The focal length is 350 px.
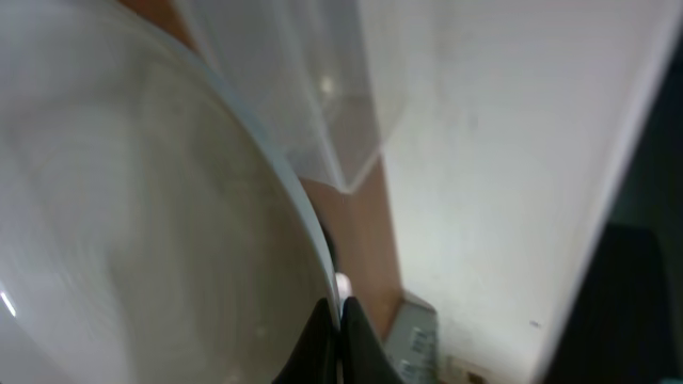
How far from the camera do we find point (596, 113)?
0.47 meters

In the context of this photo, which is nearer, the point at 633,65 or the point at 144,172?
the point at 144,172

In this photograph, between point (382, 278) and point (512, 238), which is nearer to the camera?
point (512, 238)

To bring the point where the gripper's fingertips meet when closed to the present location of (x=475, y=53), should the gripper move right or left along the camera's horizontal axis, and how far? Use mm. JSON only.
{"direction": "right", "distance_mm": 188}

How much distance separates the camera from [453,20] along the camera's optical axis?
47.3 cm

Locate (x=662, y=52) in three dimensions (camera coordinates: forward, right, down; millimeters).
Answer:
(394, 366, -161)

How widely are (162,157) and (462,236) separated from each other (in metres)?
0.70

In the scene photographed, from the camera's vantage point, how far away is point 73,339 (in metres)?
0.13

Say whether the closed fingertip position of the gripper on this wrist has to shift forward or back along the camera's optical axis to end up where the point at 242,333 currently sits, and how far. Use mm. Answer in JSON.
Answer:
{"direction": "forward", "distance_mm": 29}

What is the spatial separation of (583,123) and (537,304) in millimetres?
461

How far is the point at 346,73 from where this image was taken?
49.4 cm

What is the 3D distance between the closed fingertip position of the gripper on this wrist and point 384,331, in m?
0.87

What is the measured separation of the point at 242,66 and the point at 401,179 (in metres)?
0.44

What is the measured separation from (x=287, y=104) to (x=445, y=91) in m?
0.28

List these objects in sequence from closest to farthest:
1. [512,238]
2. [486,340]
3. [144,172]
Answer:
1. [144,172]
2. [512,238]
3. [486,340]

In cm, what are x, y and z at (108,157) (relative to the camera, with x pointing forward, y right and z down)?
(12.1, -8.3, -1.3)

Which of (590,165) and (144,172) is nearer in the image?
(144,172)

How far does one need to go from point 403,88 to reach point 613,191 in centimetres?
36.0

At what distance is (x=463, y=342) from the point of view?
1.02 metres

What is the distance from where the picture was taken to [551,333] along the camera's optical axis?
2.641ft

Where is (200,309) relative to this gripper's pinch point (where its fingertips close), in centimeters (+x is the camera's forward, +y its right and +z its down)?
(3.3, -5.2, 1.0)

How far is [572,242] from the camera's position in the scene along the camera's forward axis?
619mm

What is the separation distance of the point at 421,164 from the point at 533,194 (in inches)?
7.85

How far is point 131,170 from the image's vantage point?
0.12m

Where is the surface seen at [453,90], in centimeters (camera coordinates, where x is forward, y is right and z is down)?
(53.7, 17.1, -16.0)

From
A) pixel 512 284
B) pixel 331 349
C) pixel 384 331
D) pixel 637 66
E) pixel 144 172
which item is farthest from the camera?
pixel 384 331

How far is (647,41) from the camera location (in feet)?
1.29
